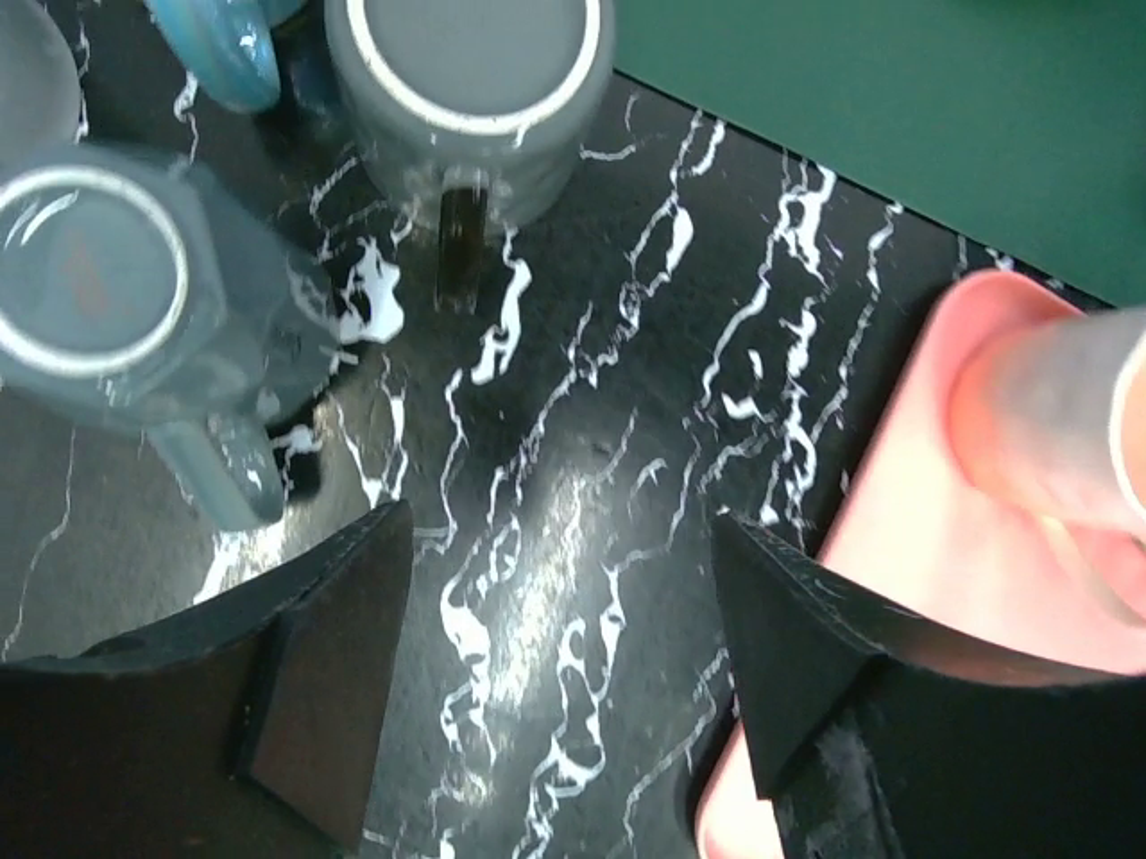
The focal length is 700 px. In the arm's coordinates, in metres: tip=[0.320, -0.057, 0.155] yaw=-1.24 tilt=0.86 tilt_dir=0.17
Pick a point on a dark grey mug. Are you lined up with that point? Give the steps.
Dark grey mug: pixel (470, 72)
Spot straight below the gripper: (506, 473)
Gap right in the image ≈ -0.020 m
Gap up in the image ≈ 0.120 m
Image right, in the arm's axes = (cos(yaw), sin(yaw)) = (cos(-1.24), sin(-1.24)) = (0.325, -0.946)
Image up, in the arm's axes = (-sin(yaw), cos(yaw)) = (0.946, 0.325)
Move = gap right × image right + gap up × image up = -0.020 × (0.325, -0.946) + 0.120 × (0.946, 0.325) = (0.107, 0.058) m
Target = tip + move = (0.320, -0.057) + (0.107, 0.058) = (0.427, 0.001) m
Length of the move = √(0.107² + 0.058²) = 0.122 m
Lined up (within 0.02 m)? 0.122 ≥ 0.02, so no
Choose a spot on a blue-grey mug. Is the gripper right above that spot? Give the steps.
Blue-grey mug: pixel (108, 269)
Spot straight below the gripper: (506, 473)
Gap right in the image ≈ -0.103 m
Gap up in the image ≈ 0.057 m
Image right, in the arm's axes = (cos(yaw), sin(yaw)) = (cos(-1.24), sin(-1.24)) = (0.325, -0.946)
Image up, in the arm's axes = (-sin(yaw), cos(yaw)) = (0.946, 0.325)
Move = gap right × image right + gap up × image up = -0.103 × (0.325, -0.946) + 0.057 × (0.946, 0.325) = (0.020, 0.116) m
Target = tip + move = (0.320, -0.057) + (0.020, 0.116) = (0.340, 0.059) m
Length of the move = √(0.020² + 0.116²) = 0.118 m
Lined up (within 0.02 m)? 0.118 ≥ 0.02, so no
